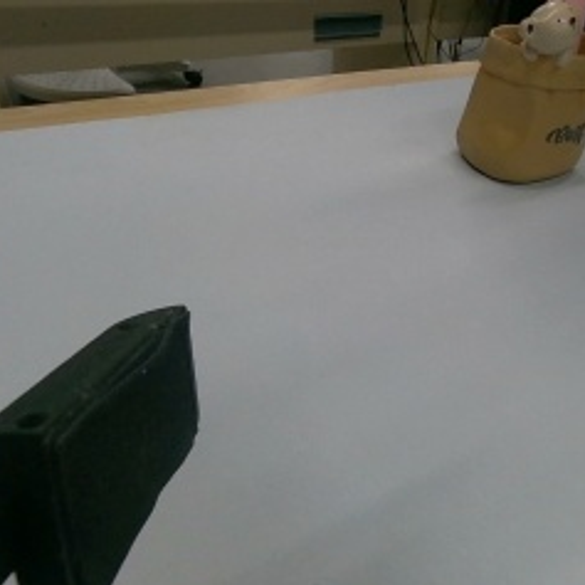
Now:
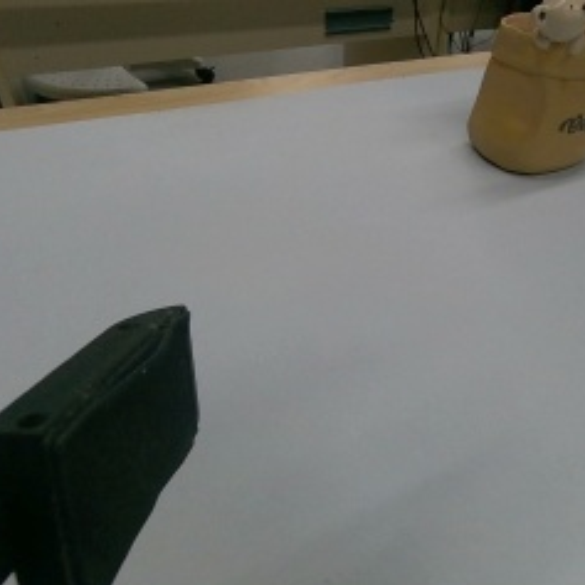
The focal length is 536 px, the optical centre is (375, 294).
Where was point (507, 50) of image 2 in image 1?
[496, 61]
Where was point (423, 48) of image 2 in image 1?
[412, 55]
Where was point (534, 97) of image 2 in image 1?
[522, 107]
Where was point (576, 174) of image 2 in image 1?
[562, 183]
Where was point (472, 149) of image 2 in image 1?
[461, 158]
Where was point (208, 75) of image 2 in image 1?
[196, 78]
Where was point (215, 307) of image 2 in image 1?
[207, 312]
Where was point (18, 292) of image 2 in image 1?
[8, 296]
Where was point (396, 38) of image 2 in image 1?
[385, 44]
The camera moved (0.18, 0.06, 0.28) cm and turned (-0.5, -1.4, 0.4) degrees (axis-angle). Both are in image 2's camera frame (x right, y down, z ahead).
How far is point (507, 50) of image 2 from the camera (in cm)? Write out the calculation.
In image 1: (496, 61)
Lens distortion: small
With the camera's turn undone = (496, 61) rotated by (0.5, 1.4, -0.4) degrees = (509, 53)
Disparity in y = 53 - 50 = 3 px, too small to triangulate
Estimated depth ≈ 29.9 cm
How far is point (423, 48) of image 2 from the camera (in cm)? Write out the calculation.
In image 1: (412, 55)
Lens distortion: small
With the camera's turn undone = (412, 55) rotated by (0.5, 1.4, -0.4) degrees = (424, 49)
Disparity in x = 424 - 423 = 1 px, too small to triangulate
Estimated depth ≈ 158.0 cm
